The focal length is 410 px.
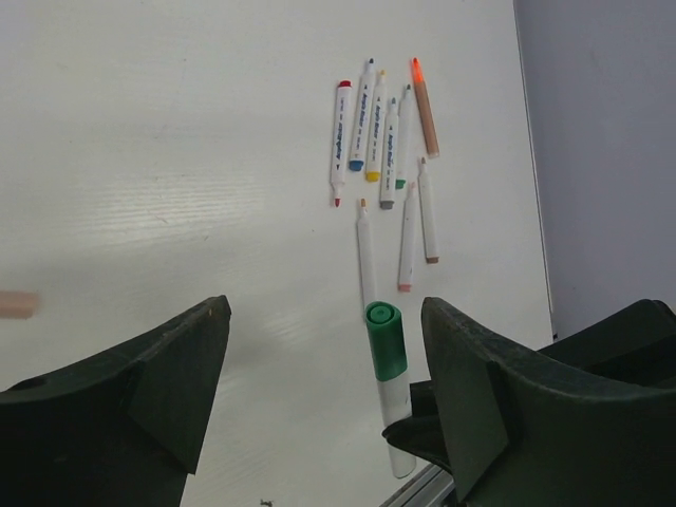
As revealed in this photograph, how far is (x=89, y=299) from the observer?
0.230m

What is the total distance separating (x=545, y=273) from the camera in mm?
649

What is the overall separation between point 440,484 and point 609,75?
1.953ft

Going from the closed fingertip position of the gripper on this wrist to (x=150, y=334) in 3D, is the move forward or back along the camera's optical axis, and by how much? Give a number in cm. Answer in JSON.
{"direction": "back", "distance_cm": 4.4}

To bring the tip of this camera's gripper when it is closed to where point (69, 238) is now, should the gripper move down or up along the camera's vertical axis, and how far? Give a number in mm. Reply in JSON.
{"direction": "up", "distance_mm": 28}

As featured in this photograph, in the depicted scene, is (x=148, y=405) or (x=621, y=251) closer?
(x=148, y=405)

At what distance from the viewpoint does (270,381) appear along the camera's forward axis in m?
0.307

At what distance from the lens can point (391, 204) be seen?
39.1 cm

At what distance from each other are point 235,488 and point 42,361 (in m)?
0.152

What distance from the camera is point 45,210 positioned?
0.218 meters

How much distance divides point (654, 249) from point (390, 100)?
46.9 centimetres

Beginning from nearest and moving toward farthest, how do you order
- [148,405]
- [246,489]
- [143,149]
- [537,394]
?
[537,394] < [148,405] < [143,149] < [246,489]

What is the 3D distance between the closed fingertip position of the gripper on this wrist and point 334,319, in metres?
0.204

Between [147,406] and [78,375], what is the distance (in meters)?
0.016

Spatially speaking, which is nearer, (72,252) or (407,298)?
(72,252)

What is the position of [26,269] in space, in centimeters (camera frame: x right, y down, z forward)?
(-16.3, 0.5, 21.2)

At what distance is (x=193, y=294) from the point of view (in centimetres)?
27.1

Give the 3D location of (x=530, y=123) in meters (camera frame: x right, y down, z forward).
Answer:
(0.309, -0.222, 0.669)

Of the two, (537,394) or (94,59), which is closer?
(537,394)

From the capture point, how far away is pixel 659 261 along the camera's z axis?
1.943 ft

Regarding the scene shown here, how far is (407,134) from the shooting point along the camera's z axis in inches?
16.19

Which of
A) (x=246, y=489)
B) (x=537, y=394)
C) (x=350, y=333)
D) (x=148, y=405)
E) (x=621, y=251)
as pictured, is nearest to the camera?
(x=537, y=394)

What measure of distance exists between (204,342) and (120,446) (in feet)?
0.157

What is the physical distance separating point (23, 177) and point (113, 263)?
0.061 metres

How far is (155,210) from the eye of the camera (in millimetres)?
256

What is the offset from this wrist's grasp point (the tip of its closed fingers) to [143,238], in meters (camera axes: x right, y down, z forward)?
(-0.115, -0.029, 0.101)

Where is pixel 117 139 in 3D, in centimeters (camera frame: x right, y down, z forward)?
(-13.2, -7.1, 24.2)
